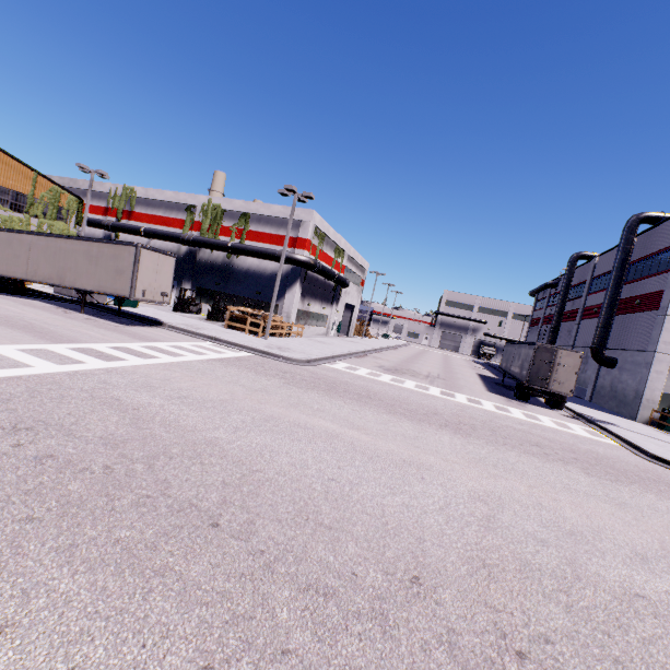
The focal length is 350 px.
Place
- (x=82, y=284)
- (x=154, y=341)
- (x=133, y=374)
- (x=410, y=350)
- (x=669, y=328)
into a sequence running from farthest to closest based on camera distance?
(x=410, y=350) > (x=669, y=328) > (x=82, y=284) > (x=154, y=341) > (x=133, y=374)

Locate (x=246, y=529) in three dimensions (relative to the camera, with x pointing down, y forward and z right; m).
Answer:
(2.52, 4.51, -1.15)

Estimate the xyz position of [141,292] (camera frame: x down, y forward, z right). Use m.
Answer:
(-2.18, 17.88, -9.94)

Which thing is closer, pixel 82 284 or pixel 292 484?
pixel 292 484

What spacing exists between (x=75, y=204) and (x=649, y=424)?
1793 inches

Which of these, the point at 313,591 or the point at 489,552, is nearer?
the point at 313,591

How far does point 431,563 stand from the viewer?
4.68 m

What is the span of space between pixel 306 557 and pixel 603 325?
33565 mm

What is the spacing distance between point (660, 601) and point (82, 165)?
3706 cm

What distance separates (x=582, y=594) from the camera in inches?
187

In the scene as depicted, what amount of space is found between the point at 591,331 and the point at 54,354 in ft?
138

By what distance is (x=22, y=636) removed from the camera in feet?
8.82

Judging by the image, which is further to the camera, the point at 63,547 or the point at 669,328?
the point at 669,328

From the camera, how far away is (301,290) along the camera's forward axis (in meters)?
31.0

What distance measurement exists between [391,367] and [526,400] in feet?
30.1

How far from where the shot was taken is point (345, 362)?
23.2m

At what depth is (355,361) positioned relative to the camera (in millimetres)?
24957

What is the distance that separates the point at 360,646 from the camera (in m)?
3.25

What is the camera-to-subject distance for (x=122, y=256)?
1759cm

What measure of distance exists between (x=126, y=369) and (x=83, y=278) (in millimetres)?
11446

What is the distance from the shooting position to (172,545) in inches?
156

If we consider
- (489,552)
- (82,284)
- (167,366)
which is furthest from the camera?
(82,284)

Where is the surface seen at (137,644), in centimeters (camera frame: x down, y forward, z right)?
(252, 283, -161)
